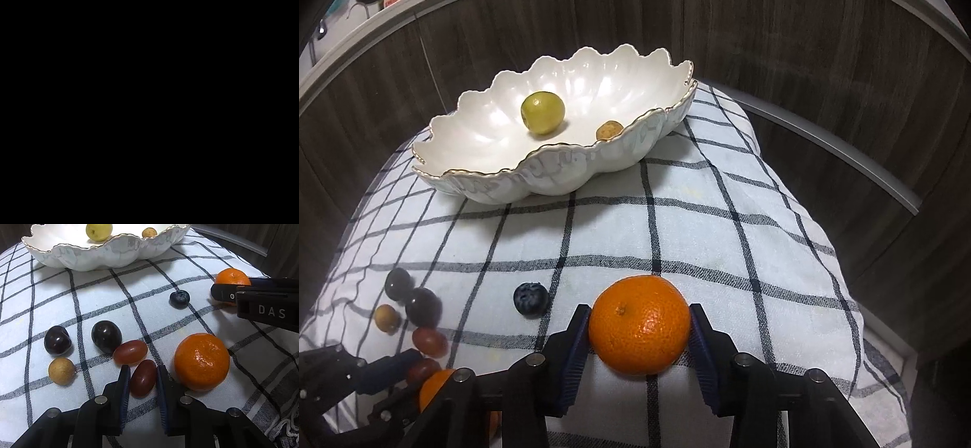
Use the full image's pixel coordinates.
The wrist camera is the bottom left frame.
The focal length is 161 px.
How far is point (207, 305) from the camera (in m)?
0.17
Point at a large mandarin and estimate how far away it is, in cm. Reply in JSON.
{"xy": [202, 361], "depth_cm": 10.2}
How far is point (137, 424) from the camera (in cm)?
10.4
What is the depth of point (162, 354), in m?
0.14
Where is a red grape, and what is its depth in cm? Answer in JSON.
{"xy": [144, 382], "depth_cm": 10.9}
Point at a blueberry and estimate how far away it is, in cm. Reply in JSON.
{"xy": [179, 299], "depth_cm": 16.4}
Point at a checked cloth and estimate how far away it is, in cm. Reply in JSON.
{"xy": [14, 399], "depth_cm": 10.3}
